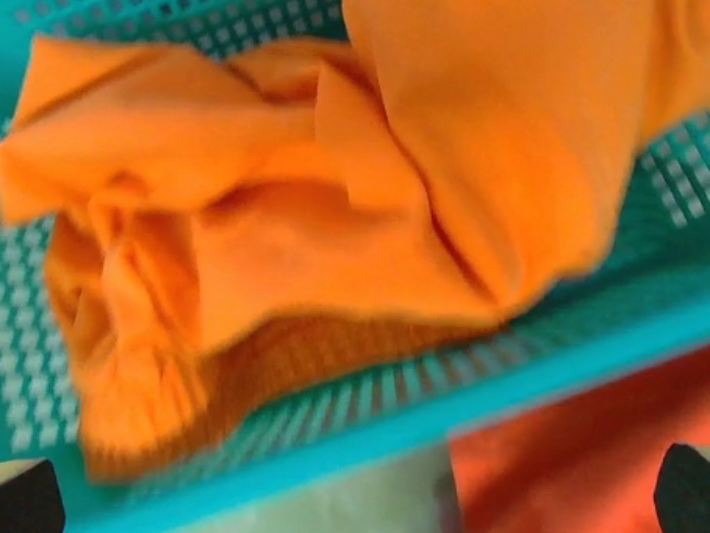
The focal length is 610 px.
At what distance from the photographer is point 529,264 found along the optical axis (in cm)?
20.7

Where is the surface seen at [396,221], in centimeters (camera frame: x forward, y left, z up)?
(19.8, -1.3, 1.5)

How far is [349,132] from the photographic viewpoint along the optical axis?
204 millimetres

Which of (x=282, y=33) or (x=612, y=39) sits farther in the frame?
(x=282, y=33)

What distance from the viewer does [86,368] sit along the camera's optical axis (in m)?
0.25

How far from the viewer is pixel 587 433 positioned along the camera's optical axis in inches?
10.10

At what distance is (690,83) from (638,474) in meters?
0.15

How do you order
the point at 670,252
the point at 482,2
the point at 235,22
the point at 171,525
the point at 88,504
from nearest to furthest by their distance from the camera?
the point at 482,2
the point at 171,525
the point at 88,504
the point at 670,252
the point at 235,22

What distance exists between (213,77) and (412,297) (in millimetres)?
140

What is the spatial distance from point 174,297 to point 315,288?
7.5 cm

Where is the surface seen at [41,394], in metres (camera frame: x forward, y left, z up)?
(0.264, 0.136, -0.056)

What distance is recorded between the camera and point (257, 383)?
0.990 ft

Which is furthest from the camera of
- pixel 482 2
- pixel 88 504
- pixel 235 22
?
pixel 235 22

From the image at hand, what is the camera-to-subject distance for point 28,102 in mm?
272

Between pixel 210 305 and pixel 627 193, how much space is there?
0.722ft

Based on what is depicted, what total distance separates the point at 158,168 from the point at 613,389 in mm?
210

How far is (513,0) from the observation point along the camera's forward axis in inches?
7.63

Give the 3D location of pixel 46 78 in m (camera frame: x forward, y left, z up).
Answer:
(0.271, 0.141, 0.085)

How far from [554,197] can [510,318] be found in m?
0.10

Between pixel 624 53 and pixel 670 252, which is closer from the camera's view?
pixel 624 53

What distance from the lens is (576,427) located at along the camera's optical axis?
25.9 centimetres

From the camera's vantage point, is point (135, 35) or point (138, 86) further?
point (135, 35)

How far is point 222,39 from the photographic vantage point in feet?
1.13
